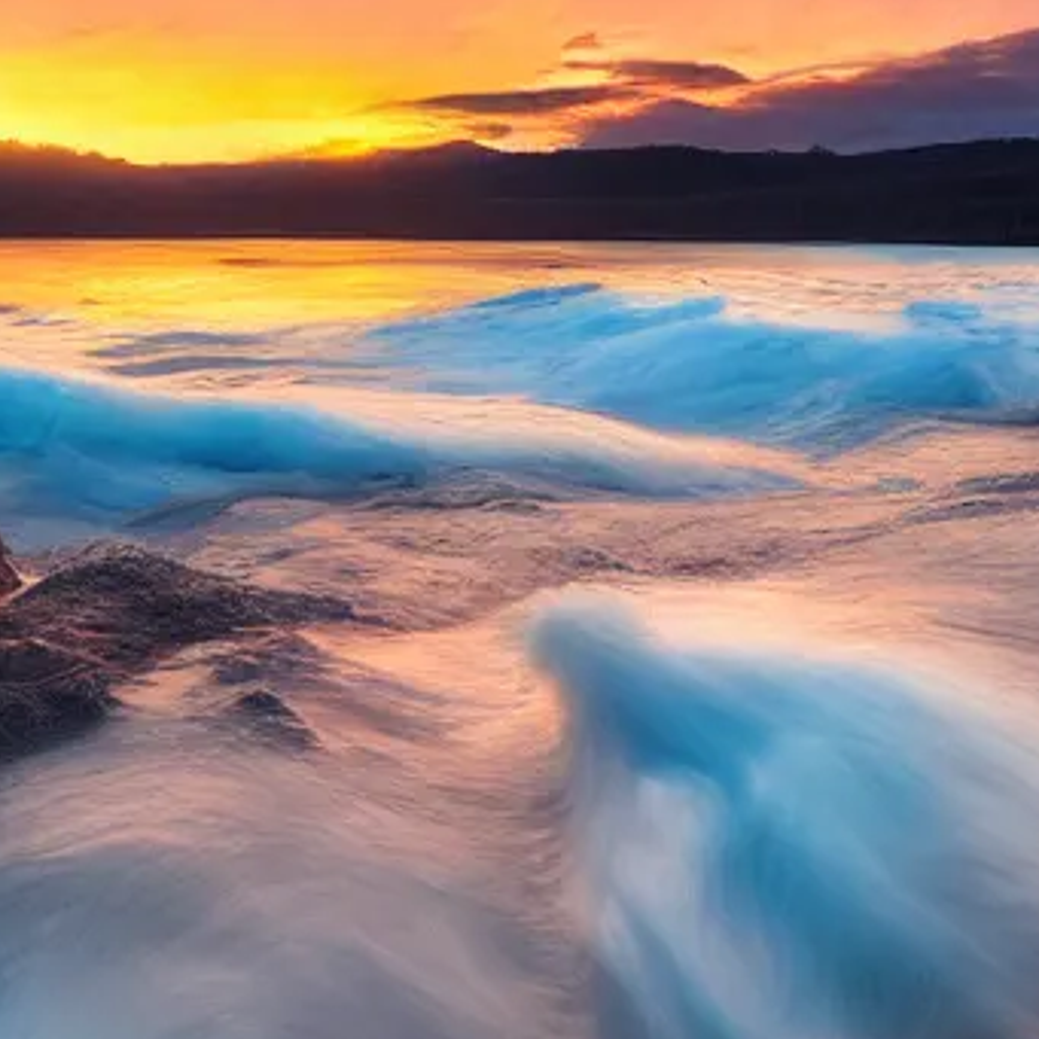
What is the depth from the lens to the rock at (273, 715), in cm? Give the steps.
Edge pixels: (233, 698), (318, 748)
Actual size across the line of sight ≈ 31.6 cm
Size in the image = √((318 - 233)² + (748 - 698)²) = 99 px
Focal length ≈ 1380 px
Depth = focal length · actual size / size in the image = 1380 · 31.6 / 99 = 440.5 cm
